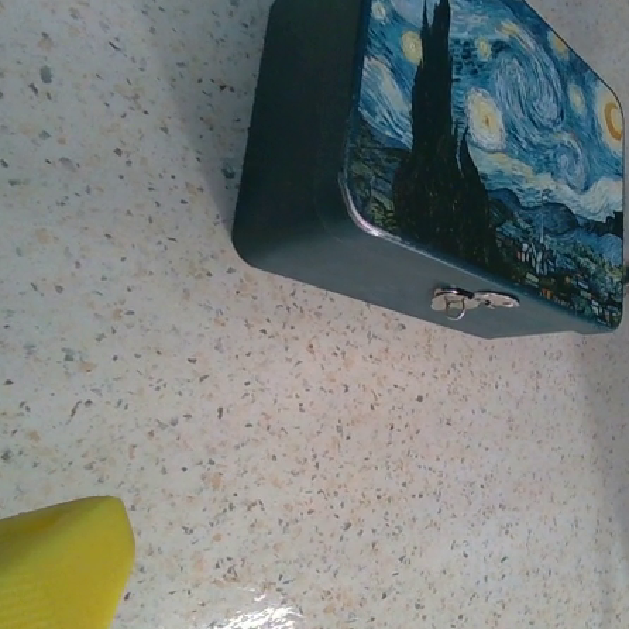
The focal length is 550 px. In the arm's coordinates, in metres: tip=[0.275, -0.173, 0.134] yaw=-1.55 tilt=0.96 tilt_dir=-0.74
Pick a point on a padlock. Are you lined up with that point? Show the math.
Padlock: at (473, 301)
Spot straight below the gripper: (142, 473)
Offset right in the image ~ 0.107 m
Offset up in the image ~ 0.066 m
Image right, in the arm's axes = (cos(yaw), sin(yaw)) = (cos(-1.55), sin(-1.55)) = (0.021, -1.000)
Image up, in the arm's axes = (-sin(yaw), cos(yaw)) = (1.000, 0.021)
Move = offset right * image right + offset up * image up = 0.107 * (0.021, -1.000) + 0.066 * (1.000, 0.021) = (0.068, -0.106) m
Target = tip + move = (0.275, -0.173) + (0.068, -0.106) = (0.343, -0.279) m
Length of the move = sqrt(0.068**2 + (-0.106)**2) = 0.126 m
Lined up (within 0.02 m)? 0.126 >= 0.02, so no
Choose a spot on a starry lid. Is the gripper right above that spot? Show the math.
Starry lid: at (495, 144)
Spot straight below the gripper: (142, 473)
Offset right in the image ~ 0.093 m
Offset up in the image ~ 0.121 m
Image right, in the arm's axes = (cos(yaw), sin(yaw)) = (cos(-1.55), sin(-1.55)) = (0.021, -1.000)
Image up, in the arm's axes = (-sin(yaw), cos(yaw)) = (1.000, 0.021)
Move = offset right * image right + offset up * image up = 0.093 * (0.021, -1.000) + 0.121 * (1.000, 0.021) = (0.123, -0.090) m
Target = tip + move = (0.275, -0.173) + (0.123, -0.090) = (0.398, -0.263) m
Length of the move = sqrt(0.123**2 + (-0.090)**2) = 0.152 m
Lined up (within 0.02 m)? 0.152 >= 0.02, so no
